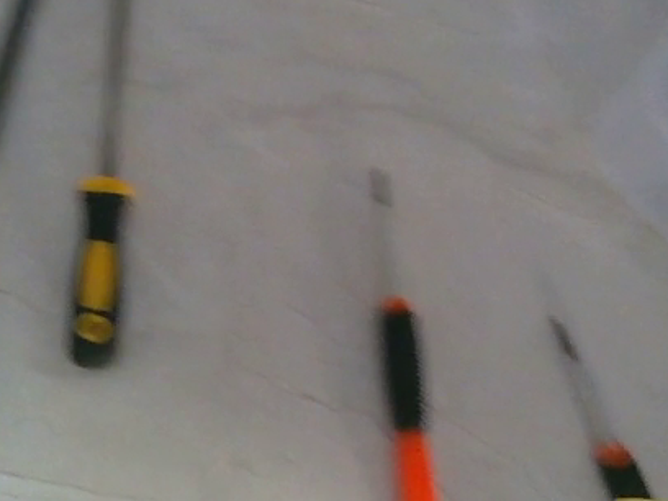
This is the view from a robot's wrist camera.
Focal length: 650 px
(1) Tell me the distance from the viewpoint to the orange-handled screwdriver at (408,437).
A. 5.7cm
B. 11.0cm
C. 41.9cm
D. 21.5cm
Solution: D
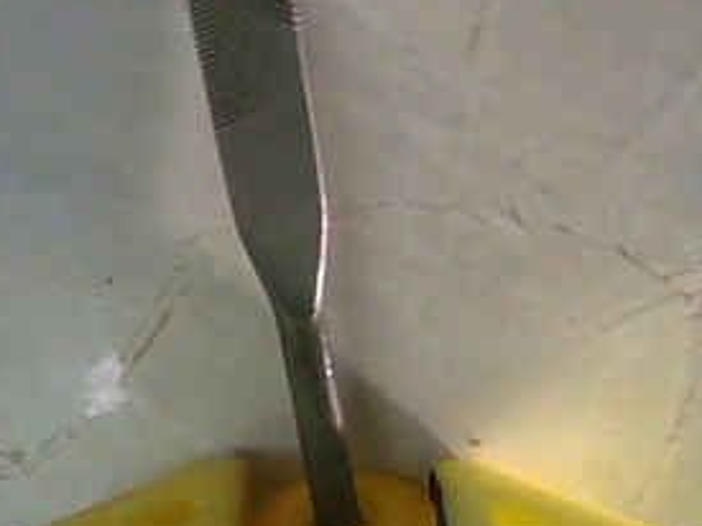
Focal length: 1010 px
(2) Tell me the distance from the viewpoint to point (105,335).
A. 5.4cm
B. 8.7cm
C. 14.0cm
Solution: B
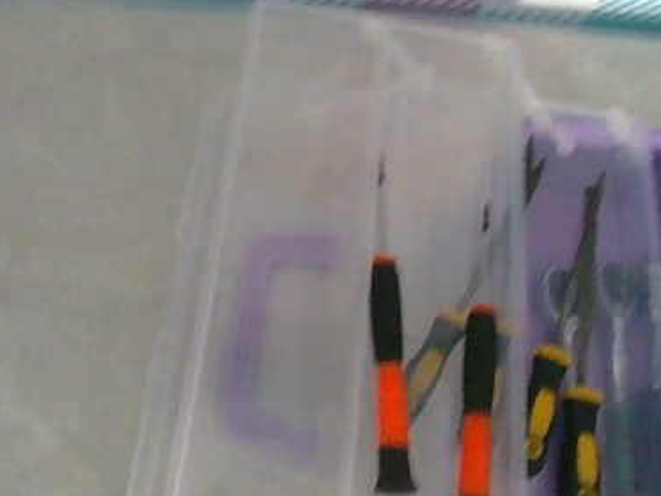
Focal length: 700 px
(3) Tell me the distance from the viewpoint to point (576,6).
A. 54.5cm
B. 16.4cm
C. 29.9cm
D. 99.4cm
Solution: A
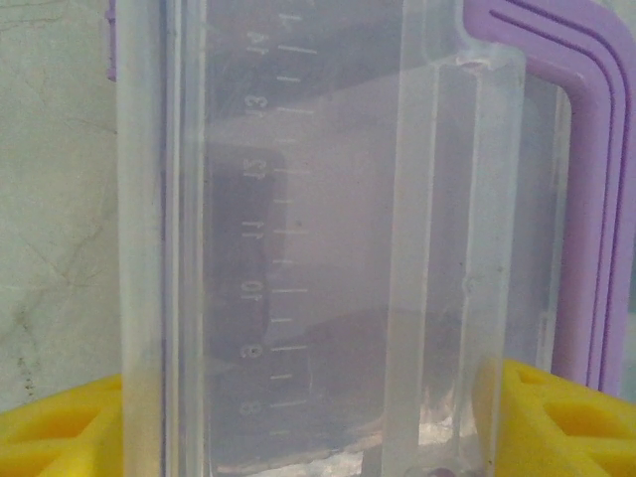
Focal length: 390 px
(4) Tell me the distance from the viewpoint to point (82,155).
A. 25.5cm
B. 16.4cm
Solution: B
